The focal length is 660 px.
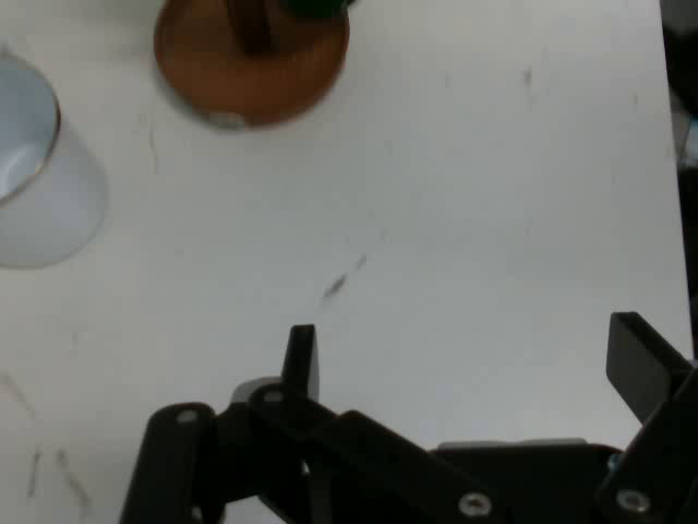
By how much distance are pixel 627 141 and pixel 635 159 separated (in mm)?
16

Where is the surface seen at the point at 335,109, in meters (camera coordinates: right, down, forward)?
(-0.011, -0.113, 0.491)

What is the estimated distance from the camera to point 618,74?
501 mm

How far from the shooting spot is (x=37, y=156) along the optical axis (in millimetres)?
470

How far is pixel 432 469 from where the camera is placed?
0.105 meters

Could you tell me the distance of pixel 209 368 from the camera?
1.369ft

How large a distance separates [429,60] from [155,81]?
208mm

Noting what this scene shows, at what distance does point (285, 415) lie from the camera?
5.10 inches

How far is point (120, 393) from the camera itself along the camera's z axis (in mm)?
412

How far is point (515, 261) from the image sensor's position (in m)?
0.444

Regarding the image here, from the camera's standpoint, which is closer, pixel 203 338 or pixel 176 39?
pixel 203 338

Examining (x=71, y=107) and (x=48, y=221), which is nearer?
(x=48, y=221)

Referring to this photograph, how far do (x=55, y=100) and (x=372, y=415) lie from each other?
27.3 cm

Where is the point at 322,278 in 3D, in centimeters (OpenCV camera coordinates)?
(-1.8, 1.2, 44.0)

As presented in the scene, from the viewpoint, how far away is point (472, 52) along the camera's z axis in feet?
1.676

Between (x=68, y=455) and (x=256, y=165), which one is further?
(x=256, y=165)

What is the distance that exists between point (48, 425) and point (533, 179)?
0.356m

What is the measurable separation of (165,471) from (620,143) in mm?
445

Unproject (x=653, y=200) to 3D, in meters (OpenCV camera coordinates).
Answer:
(0.210, -0.042, 0.460)

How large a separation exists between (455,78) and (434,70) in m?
0.017

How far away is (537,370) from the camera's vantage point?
16.38 inches
